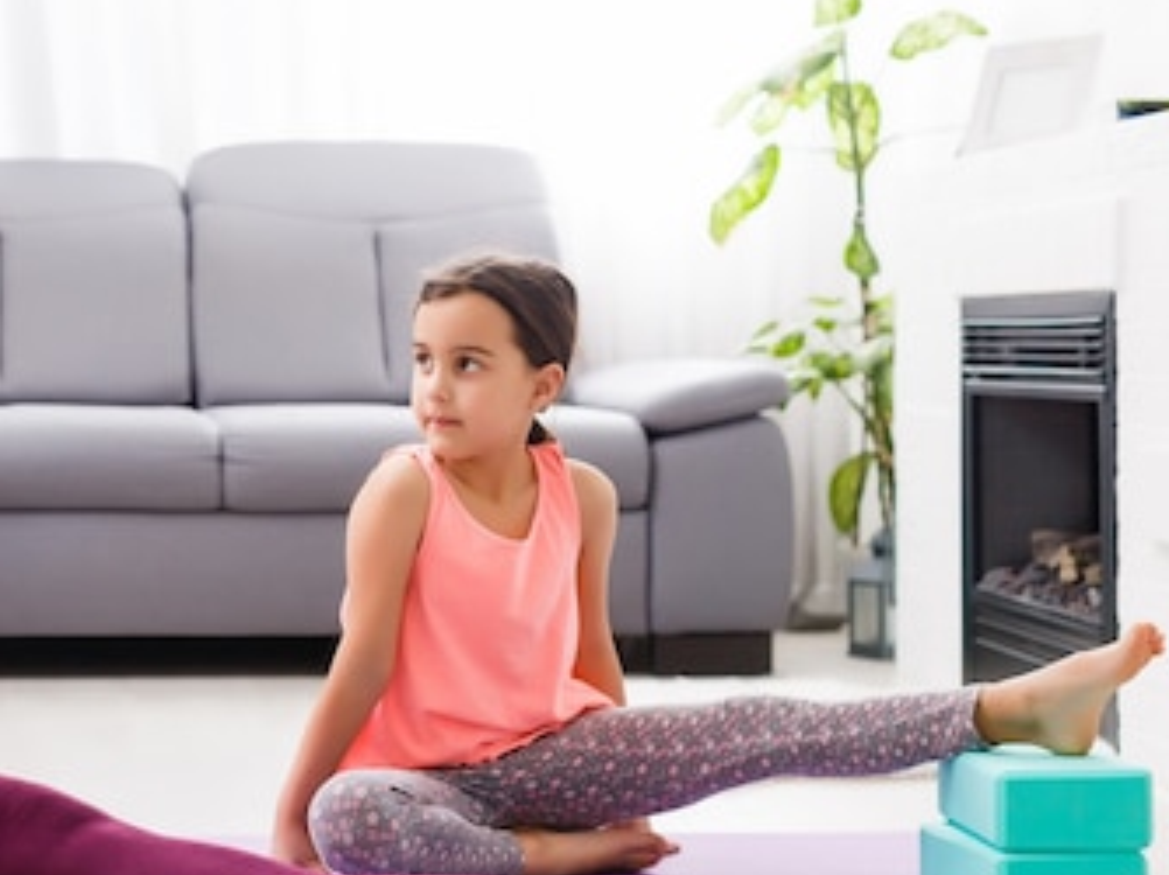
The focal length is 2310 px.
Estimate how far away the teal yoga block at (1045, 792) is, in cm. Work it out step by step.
Opposite edges: (937, 799), (1152, 799)
Real size ≈ 20.1 cm
Apparent size = 1152 - 937 = 215 px
Distance from the camera = focal length * real size / apparent size = 2310 * 20.1 / 215 = 216.0 cm
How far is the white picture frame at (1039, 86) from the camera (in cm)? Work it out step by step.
Opposite edges: (961, 152), (1101, 37)
Real size ≈ 31.0 cm
Apparent size = sqrt((1101 - 961)^2 + (152 - 37)^2) = 181 px
Distance from the camera = focal length * real size / apparent size = 2310 * 31.0 / 181 = 395.6 cm
